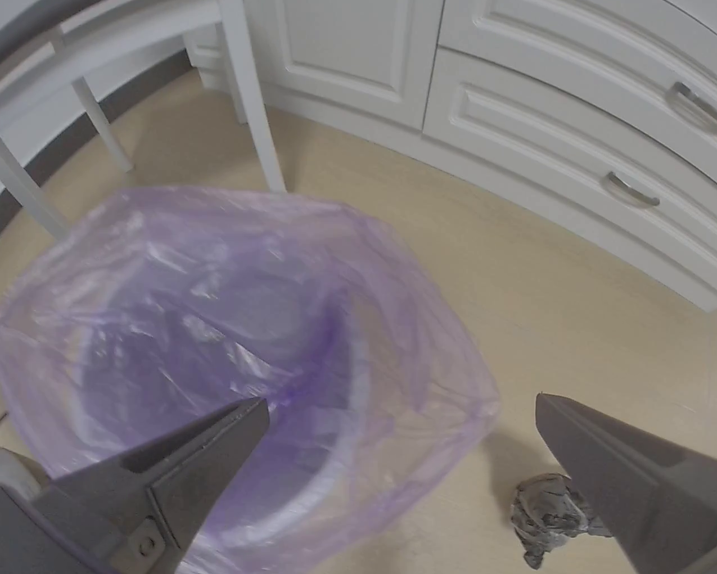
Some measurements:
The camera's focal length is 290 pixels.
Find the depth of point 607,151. 328 millimetres
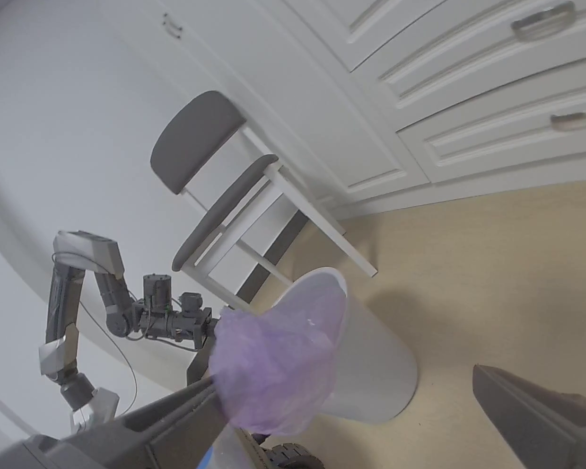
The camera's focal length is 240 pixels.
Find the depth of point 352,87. 539 millimetres
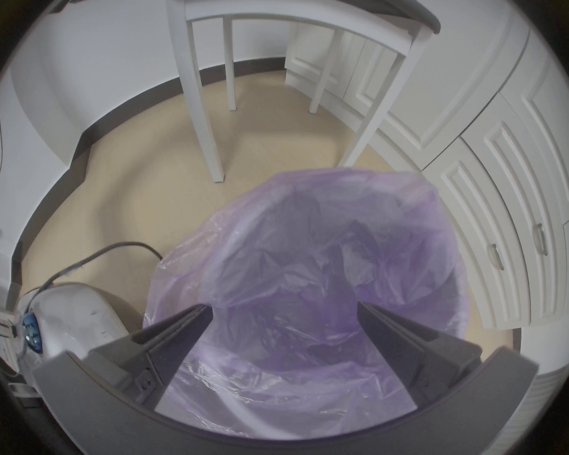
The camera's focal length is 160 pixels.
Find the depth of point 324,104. 596 millimetres
